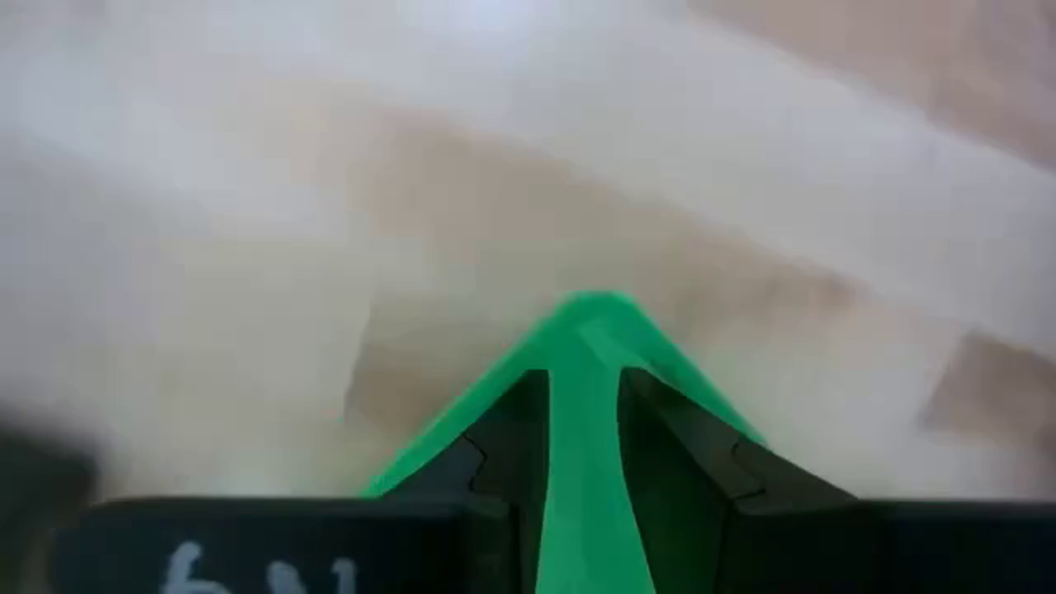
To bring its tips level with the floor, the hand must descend four centimetres.
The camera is fourteen centimetres above the floor.
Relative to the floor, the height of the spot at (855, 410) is zero centimetres.
